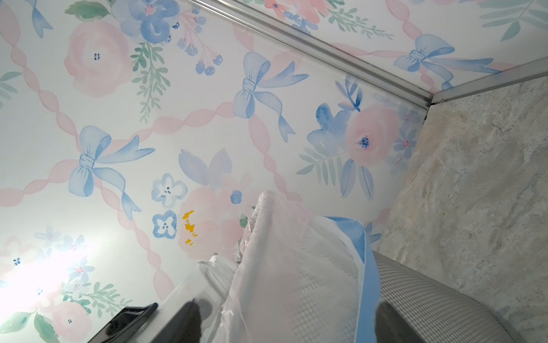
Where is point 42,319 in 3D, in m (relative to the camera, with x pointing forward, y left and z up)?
(0.620, 0.506, -0.304)

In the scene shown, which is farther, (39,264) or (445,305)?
(39,264)

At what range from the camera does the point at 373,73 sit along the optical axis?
587 millimetres

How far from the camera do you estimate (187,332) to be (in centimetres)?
8.6

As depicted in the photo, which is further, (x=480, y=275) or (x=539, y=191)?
(x=480, y=275)

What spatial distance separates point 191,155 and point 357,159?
1.266 feet

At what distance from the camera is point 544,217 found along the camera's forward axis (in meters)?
0.262

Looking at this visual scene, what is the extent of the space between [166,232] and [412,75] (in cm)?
63.2

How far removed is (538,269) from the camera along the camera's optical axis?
253 millimetres

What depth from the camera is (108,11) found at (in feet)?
1.928

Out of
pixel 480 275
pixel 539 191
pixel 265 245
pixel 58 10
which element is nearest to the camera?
pixel 265 245

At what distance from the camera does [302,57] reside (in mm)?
609

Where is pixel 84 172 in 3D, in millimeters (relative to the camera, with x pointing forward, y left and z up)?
(592, 404, -1)

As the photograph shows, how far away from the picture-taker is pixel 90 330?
0.625m

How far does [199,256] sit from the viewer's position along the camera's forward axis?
2.028ft

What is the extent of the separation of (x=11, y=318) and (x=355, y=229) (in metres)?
0.780

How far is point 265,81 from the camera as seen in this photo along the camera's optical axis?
0.611 m

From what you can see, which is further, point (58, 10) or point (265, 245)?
point (58, 10)

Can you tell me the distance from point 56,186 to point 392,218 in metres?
0.717

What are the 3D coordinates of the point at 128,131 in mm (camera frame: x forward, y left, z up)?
(594, 315, 83)

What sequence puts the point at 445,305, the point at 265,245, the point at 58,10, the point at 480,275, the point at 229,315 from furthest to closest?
the point at 58,10, the point at 480,275, the point at 445,305, the point at 265,245, the point at 229,315

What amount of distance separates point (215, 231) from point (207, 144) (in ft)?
0.614

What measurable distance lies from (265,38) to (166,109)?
0.883ft
